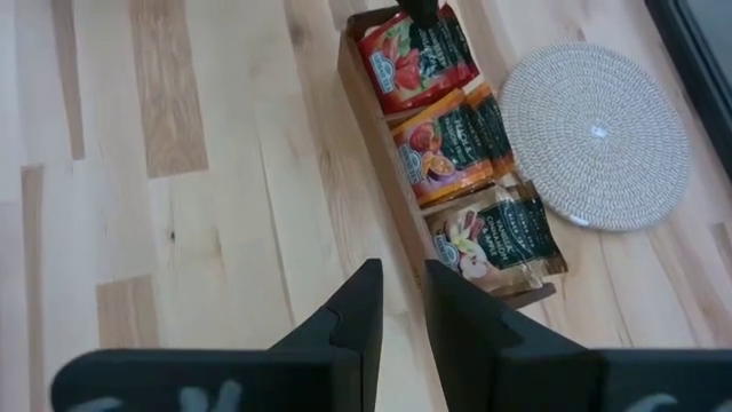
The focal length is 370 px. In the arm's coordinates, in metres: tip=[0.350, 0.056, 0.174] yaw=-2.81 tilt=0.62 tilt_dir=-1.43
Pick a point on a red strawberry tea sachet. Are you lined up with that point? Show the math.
Red strawberry tea sachet: pixel (418, 58)
Spot straight below the gripper: (347, 291)
Offset right in the picture ≈ 0.045 m
Offset up in the picture ≈ 0.172 m
Picture right, in the arm's axes = (cos(yaw), sin(yaw)) = (cos(-2.81), sin(-2.81)) = (-0.946, -0.326)
Picture up, in the arm's axes = (-sin(yaw), cos(yaw)) = (0.326, -0.946)
Move = offset right × picture right + offset up × picture up = 0.045 × (-0.946, -0.326) + 0.172 × (0.326, -0.946) = (0.014, -0.177) m
Goal = tip + move = (0.350, 0.056) + (0.014, -0.177) = (0.364, -0.121) m
Distance to move = √(0.014² + (-0.177)²) = 0.178 m
Lined up (within 0.02 m)? 0.178 ≥ 0.02, so no
